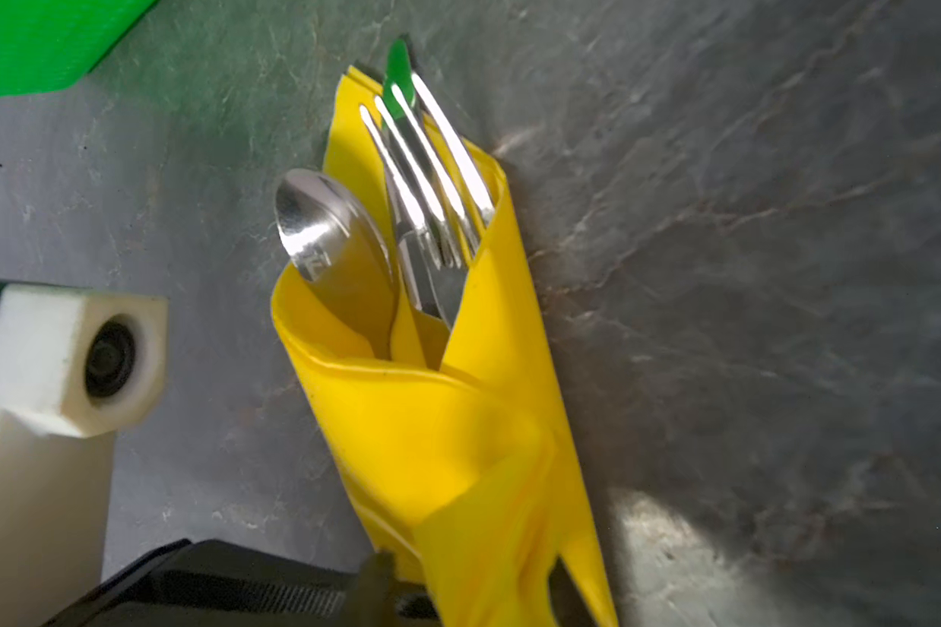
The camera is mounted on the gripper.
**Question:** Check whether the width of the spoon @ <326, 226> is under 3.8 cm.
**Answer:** yes

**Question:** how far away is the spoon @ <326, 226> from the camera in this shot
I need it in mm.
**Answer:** approx. 125 mm

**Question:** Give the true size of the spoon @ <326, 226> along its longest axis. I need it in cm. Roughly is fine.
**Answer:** approx. 4 cm

